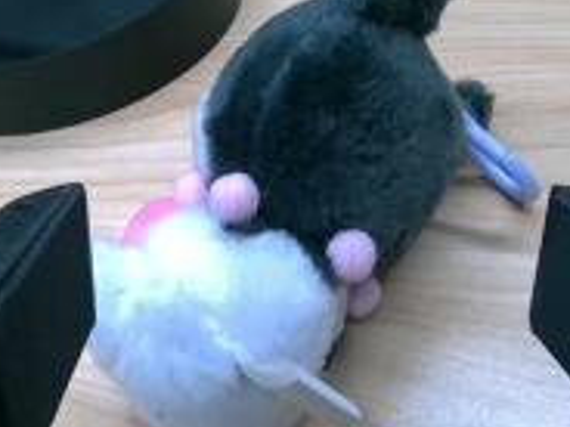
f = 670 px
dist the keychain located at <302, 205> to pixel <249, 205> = 1.0 centimetres
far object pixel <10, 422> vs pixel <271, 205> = pixel <271, 205>
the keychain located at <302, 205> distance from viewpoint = 13.2 centimetres
